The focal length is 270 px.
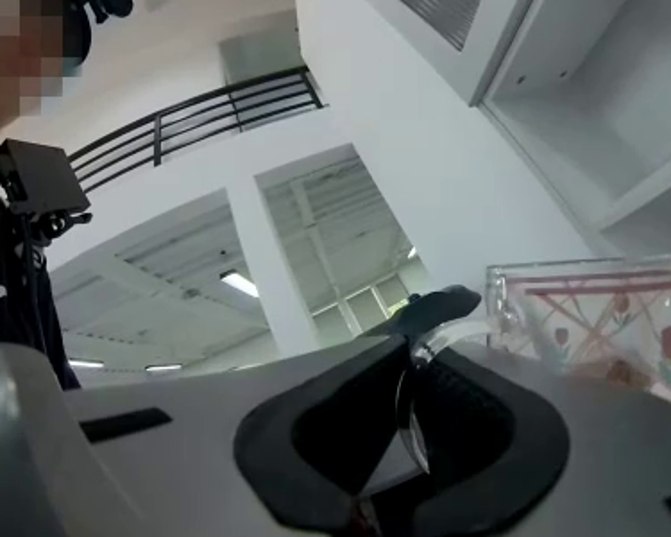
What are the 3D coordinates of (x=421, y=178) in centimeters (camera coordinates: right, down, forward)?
(39.7, -42.2, 118.0)

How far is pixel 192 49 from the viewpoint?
2832 mm

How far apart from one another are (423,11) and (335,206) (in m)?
2.659

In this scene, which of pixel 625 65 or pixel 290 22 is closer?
pixel 625 65

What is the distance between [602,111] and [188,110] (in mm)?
3186

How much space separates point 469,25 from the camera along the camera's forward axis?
246mm

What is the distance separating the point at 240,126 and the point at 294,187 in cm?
79.4

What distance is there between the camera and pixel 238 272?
3344 millimetres

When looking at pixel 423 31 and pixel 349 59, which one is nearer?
pixel 423 31

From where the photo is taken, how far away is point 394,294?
624.3cm

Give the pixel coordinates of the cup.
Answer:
[616, 326]

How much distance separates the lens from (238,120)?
92.08 inches

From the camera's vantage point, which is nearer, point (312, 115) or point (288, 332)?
point (288, 332)

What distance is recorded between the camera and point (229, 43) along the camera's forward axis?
2883 millimetres

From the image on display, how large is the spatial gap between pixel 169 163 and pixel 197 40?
2.395 meters

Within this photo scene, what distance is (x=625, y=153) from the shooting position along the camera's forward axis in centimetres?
26.3

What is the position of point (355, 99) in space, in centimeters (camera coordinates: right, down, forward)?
(8.0, -104.8, 149.0)

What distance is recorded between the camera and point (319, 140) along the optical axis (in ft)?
6.414
